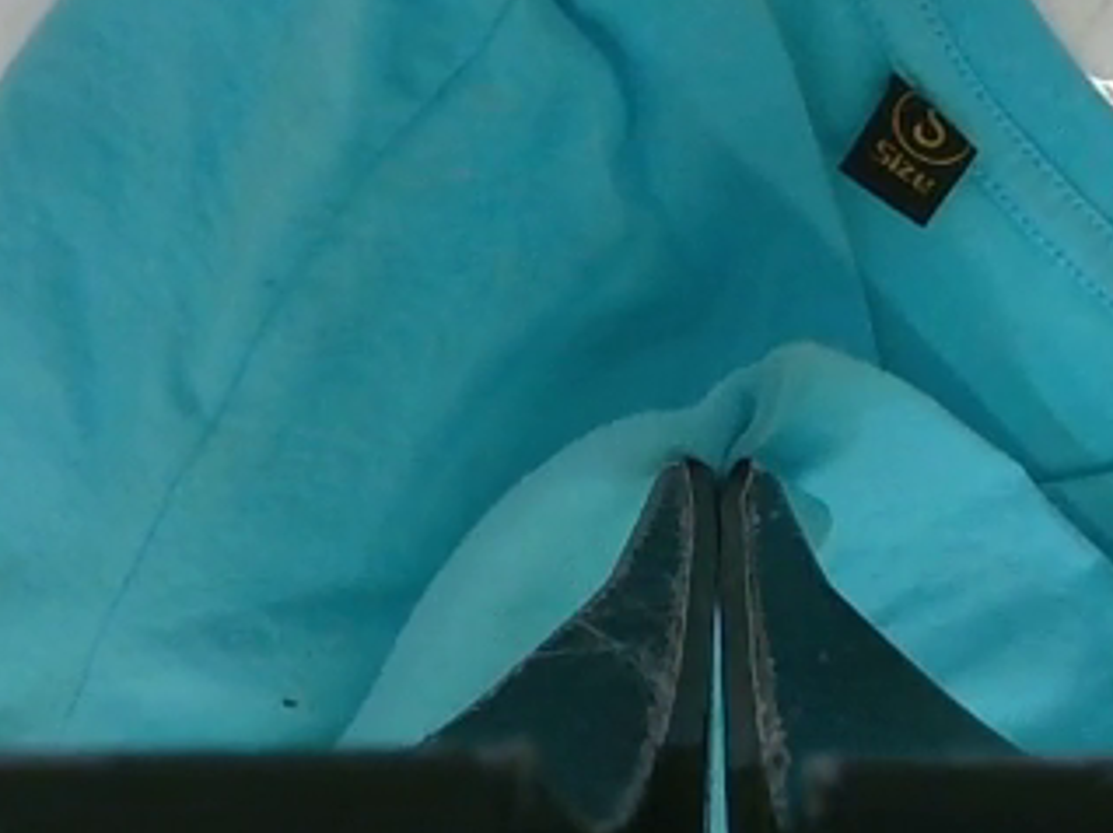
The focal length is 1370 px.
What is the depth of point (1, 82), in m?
0.22
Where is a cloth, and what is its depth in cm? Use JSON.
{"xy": [400, 204], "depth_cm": 21.6}
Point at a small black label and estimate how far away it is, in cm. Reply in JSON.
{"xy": [911, 152], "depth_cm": 20.1}
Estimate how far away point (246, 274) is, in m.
0.22
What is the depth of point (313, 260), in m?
0.22
